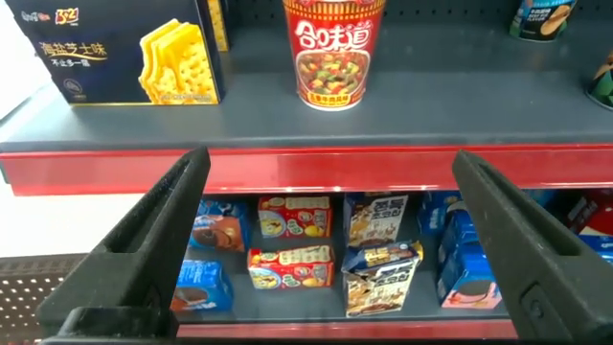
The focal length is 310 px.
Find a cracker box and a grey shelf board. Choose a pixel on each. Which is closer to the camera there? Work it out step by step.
Cracker box: at (297, 267), depth ≈ 53.8 cm
Grey shelf board: at (471, 86), depth ≈ 32.6 cm
Compare the depths: 32.6 < 53.8
Closer: grey shelf board
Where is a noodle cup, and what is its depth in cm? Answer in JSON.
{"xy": [332, 25], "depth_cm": 24.0}
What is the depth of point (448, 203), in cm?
60.0
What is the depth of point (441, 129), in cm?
27.2
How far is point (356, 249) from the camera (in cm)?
47.8
